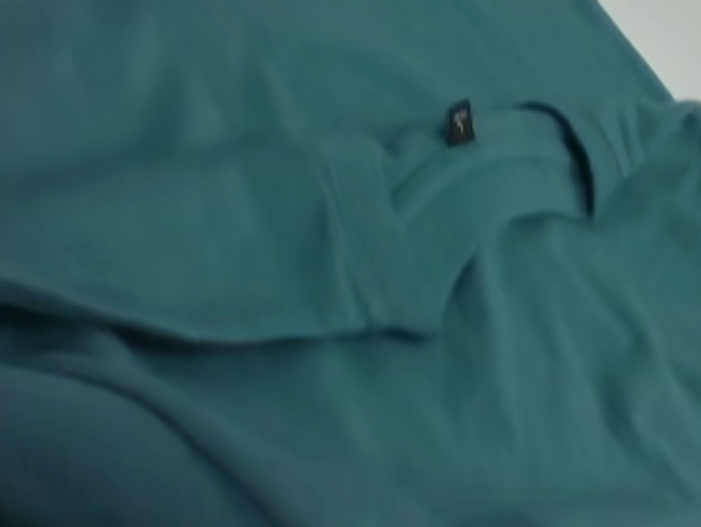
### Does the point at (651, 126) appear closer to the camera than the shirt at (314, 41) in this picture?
No

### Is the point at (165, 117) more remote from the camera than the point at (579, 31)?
No

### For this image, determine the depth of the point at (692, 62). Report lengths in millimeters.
684 millimetres

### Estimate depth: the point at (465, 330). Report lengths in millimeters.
347 millimetres

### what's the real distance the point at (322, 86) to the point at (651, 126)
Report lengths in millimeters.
197 millimetres

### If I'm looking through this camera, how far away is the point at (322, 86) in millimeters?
381 millimetres

